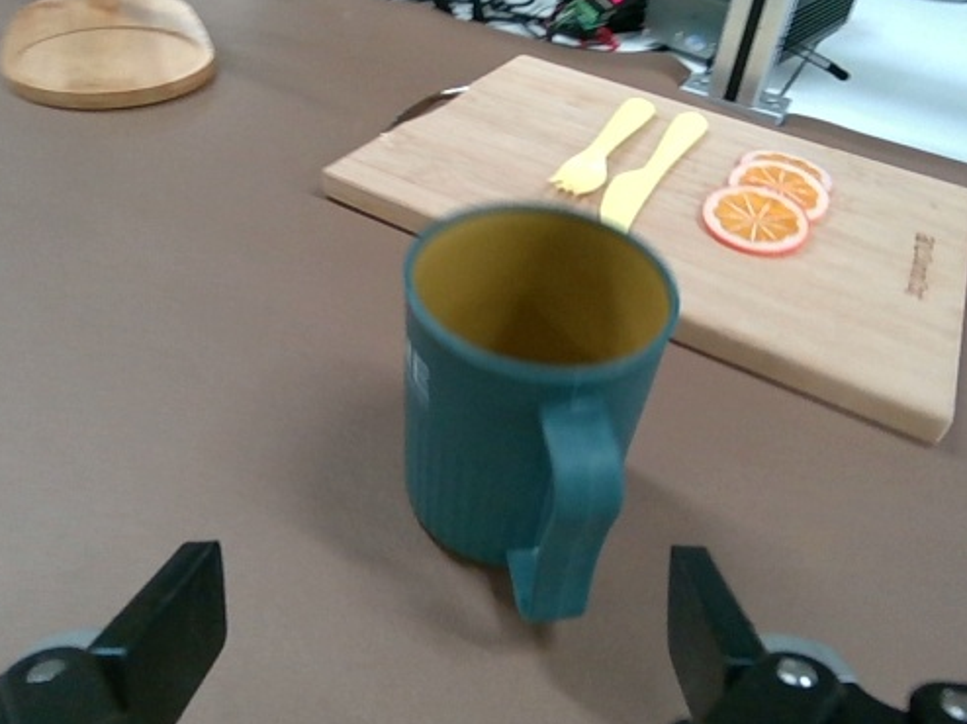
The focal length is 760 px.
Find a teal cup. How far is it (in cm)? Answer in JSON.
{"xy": [541, 314], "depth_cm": 26.9}
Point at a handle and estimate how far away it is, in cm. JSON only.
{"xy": [551, 572], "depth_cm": 20.6}
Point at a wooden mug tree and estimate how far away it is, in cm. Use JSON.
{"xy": [102, 47], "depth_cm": 54.3}
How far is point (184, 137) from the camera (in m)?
0.47
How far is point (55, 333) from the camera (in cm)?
32.5
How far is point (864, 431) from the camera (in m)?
0.32
